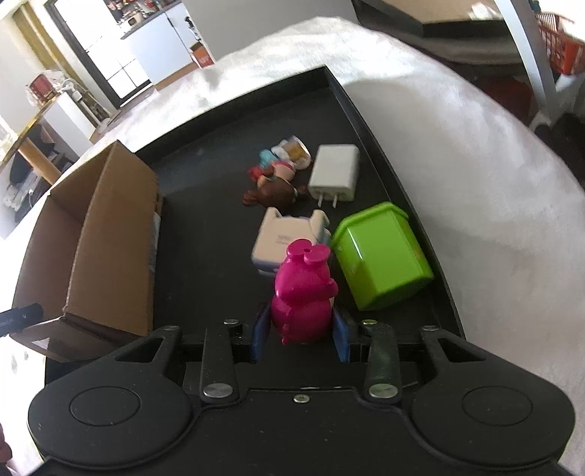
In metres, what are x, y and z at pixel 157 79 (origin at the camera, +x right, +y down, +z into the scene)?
(-1.271, -1.480, 2.100)

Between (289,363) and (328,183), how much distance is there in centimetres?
12.7

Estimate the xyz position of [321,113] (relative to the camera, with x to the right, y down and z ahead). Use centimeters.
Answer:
(3.0, -13.3, 27.8)

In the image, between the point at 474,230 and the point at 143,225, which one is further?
the point at 143,225

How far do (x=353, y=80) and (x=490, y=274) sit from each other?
27.6 cm

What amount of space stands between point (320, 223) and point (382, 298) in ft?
0.18

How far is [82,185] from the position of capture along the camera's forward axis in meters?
0.25

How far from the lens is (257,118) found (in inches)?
12.23

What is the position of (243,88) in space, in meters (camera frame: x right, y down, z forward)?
(-0.082, -0.242, 0.405)

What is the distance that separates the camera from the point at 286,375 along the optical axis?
155mm

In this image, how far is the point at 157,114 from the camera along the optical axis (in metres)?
0.51

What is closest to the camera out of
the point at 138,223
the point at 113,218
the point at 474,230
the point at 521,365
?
the point at 521,365

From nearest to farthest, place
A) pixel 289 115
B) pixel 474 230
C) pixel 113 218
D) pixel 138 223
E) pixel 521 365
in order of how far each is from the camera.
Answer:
pixel 521 365 < pixel 474 230 < pixel 113 218 < pixel 138 223 < pixel 289 115

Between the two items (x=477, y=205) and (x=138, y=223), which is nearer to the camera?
(x=477, y=205)

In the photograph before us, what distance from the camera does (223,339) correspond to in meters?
0.08

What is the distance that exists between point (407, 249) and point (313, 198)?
0.10 meters

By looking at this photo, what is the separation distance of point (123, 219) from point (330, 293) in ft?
0.62

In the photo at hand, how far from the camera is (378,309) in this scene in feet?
0.51

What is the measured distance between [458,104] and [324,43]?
298 mm

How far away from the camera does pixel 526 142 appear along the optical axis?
0.554 ft

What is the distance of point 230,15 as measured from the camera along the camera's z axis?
105.8 centimetres

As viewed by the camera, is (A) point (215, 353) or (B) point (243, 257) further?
(B) point (243, 257)

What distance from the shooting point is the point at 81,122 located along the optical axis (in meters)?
2.04
